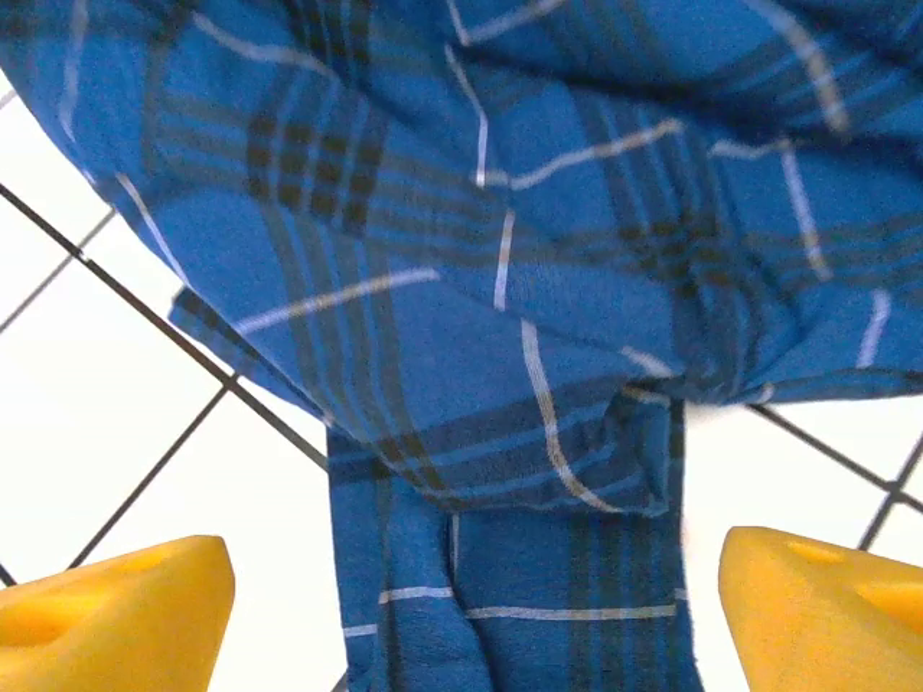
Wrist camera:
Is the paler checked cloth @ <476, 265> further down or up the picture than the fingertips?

The paler checked cloth @ <476, 265> is further up in the picture.

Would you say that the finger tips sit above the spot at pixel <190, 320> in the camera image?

No.

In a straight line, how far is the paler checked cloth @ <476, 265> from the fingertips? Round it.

It measures 4 in.

